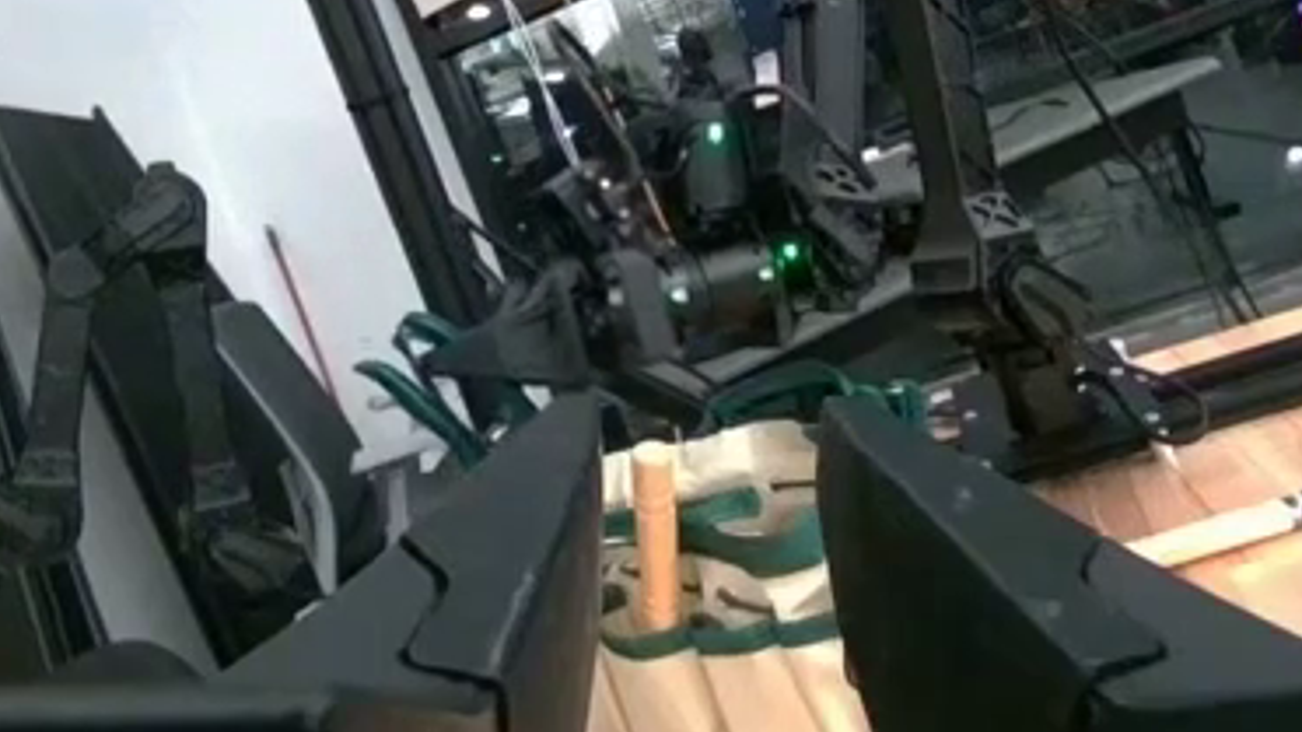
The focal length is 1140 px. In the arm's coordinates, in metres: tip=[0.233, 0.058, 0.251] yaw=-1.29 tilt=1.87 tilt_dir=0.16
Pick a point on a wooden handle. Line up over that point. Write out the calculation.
Wooden handle: at (656, 537)
Where the gripper would land: below the picture
Gap right in the picture: about -0.039 m
Gap up in the picture: about 0.357 m
Picture right, in the arm's axes = (cos(yaw), sin(yaw)) = (cos(-1.29), sin(-1.29)) = (0.277, -0.961)
Picture up, in the arm's axes = (-sin(yaw), cos(yaw)) = (0.961, 0.277)
Move = gap right * picture right + gap up * picture up = -0.039 * (0.277, -0.961) + 0.357 * (0.961, 0.277) = (0.332, 0.136) m
Target = tip + move = (0.233, 0.058) + (0.332, 0.136) = (0.565, 0.194) m
Length of the move = sqrt(0.332^2 + 0.136^2) = 0.359 m
Lined up before the move (within 0.02 m)? 0.359 >= 0.02, so no
